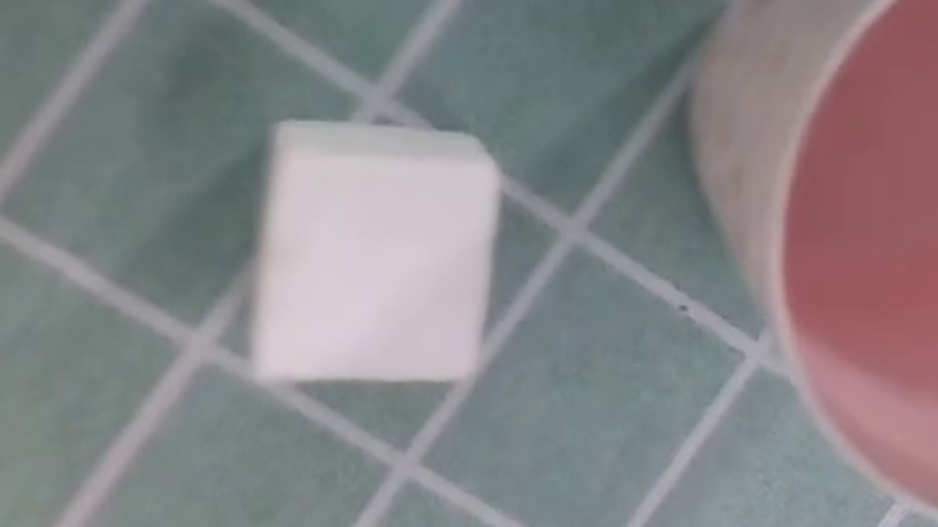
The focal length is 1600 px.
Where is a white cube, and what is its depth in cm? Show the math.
Location: (378, 241)
Edges: (365, 378), (386, 126)
Span in the image = sqrt((386 - 365)^2 + (378 - 126)^2) = 253 px
True span: about 3.8 cm
Depth = focal length * true span / span in the image = 1600 * 3.8 / 253 = 24.0 cm
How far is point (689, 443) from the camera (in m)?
0.281
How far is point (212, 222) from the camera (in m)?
0.258
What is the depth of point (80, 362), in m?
0.257
